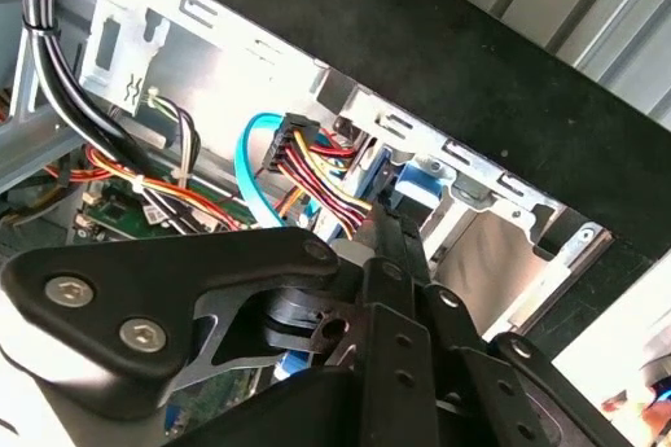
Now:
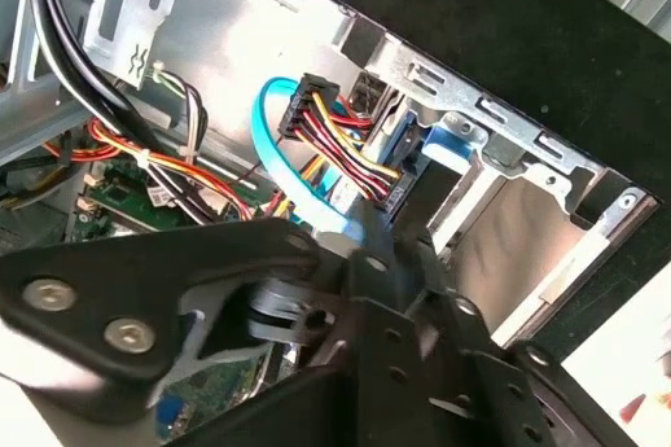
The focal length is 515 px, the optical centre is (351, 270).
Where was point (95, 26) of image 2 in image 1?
[92, 57]
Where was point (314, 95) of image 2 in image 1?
[295, 133]
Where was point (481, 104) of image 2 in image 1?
[447, 147]
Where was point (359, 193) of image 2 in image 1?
[338, 224]
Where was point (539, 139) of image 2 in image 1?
[502, 179]
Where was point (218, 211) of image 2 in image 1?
[210, 229]
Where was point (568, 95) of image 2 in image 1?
[525, 141]
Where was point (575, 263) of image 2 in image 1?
[540, 290]
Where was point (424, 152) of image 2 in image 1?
[397, 188]
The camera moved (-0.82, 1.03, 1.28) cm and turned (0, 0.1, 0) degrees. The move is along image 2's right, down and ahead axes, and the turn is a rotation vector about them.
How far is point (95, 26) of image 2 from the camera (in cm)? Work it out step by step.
Match in image 1: (92, 57)
Lens distortion: small
Without the rotation = (92, 57) rotated by (0, -0.1, 0) degrees = (91, 57)
Disparity in y = 57 − 26 = 31 px
Pixels from centre = 57 − 270 = -213 px
Depth = (focal length × move down − pixels from centre × move ahead) ÷ disparity = (515 × 1.03 − (-213) × 1.28) ÷ 31 = (530.45 − (-272.64)) ÷ 31 = 803.09 ÷ 31 = 25.9 cm
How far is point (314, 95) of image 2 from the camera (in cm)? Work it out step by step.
Match in image 1: (295, 133)
Lens distortion: small
Without the rotation = (295, 133) rotated by (0, -0.1, 0) degrees = (294, 133)
Disparity in y = 133 − 95 = 38 px
Pixels from centre = 133 − 270 = -137 px
Depth = (focal length × move down − pixels from centre × move ahead) ÷ disparity = (515 × 1.03 − (-137) × 1.28) ÷ 38 = (530.45 − (-175.36)) ÷ 38 = 705.81 ÷ 38 = 18.6 cm
